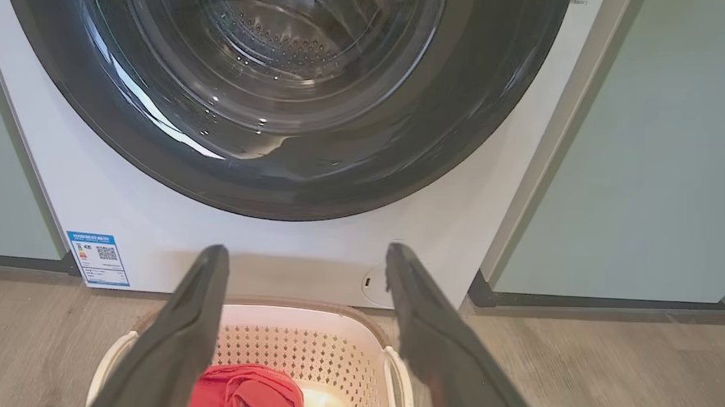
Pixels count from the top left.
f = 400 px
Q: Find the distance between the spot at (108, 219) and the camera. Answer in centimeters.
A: 51.4 centimeters
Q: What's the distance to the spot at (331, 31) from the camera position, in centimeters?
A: 40.8 centimeters
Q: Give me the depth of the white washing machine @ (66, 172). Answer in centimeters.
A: 46.4 centimeters
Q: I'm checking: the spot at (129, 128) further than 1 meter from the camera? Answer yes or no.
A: no
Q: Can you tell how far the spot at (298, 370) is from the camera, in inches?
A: 21.3 inches
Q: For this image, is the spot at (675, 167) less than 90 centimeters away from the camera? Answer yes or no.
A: yes
